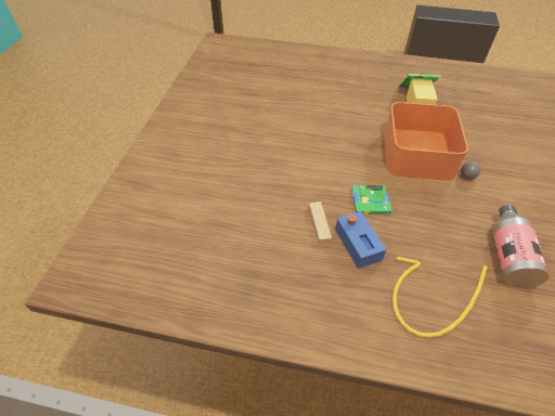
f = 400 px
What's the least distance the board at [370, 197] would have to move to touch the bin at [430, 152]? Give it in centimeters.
4.8
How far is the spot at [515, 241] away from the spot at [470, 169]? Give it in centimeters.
21.1
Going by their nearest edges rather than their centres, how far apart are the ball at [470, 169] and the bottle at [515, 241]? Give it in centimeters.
10.3
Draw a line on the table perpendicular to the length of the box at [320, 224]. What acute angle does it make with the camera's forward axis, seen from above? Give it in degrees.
81
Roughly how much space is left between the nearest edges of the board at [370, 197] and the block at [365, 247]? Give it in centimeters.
2.2
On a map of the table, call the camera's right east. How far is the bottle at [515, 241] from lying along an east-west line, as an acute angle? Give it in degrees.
81
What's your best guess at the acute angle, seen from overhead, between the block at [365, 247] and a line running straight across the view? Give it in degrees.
69
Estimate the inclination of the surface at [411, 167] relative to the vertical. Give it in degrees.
0
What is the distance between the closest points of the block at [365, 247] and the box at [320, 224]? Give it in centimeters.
1.5
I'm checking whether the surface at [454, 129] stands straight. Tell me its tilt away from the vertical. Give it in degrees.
0
